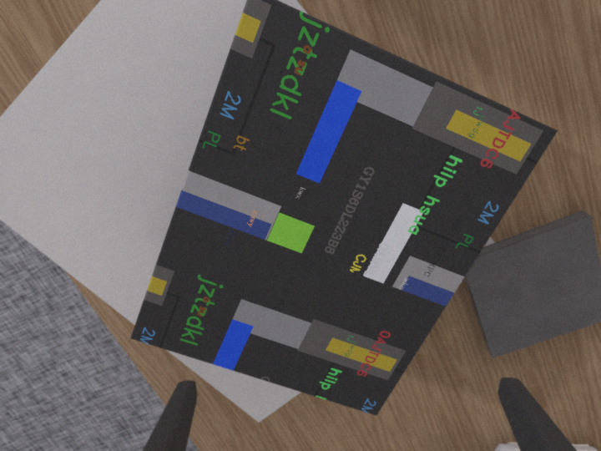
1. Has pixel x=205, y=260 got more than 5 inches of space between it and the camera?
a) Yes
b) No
a) Yes
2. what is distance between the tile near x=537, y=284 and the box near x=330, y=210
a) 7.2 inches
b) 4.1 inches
a) 7.2 inches
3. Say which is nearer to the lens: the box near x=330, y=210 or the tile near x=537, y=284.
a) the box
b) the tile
a) the box
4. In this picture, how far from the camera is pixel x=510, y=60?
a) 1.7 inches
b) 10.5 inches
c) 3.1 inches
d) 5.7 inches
b) 10.5 inches
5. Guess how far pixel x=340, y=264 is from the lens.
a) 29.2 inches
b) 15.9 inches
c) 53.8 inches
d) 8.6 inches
d) 8.6 inches
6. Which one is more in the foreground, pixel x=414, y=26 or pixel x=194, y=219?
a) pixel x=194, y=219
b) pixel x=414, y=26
a) pixel x=194, y=219
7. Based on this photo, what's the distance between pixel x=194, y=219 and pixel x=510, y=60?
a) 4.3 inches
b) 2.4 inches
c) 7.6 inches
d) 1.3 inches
c) 7.6 inches
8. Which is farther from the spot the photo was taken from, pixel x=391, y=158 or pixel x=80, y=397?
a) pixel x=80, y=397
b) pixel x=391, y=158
a) pixel x=80, y=397
